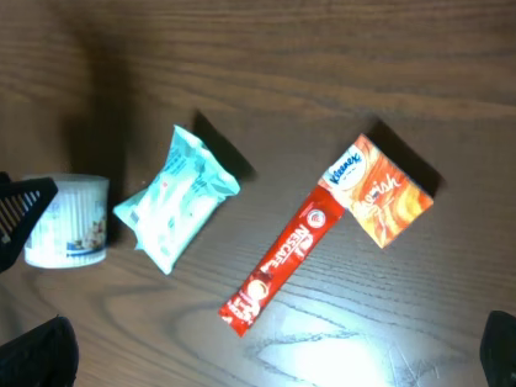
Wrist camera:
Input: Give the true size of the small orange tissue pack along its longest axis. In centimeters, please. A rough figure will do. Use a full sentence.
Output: Measured end to end, the small orange tissue pack is approximately 7 centimetres.
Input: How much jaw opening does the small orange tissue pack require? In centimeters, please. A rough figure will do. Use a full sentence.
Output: The breadth of the small orange tissue pack is about 5 centimetres.
